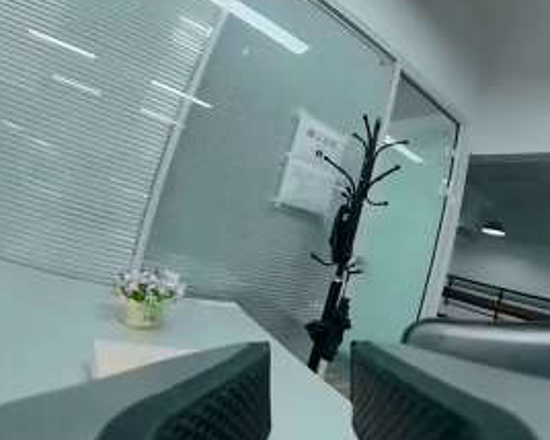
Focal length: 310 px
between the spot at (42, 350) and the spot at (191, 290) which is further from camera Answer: The spot at (191, 290).
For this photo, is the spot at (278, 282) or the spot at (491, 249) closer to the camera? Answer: The spot at (278, 282).
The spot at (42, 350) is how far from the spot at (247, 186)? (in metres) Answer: ~0.97 metres.
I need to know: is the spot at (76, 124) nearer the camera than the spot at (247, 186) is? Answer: Yes.
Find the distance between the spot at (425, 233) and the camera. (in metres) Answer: ~2.08 metres.
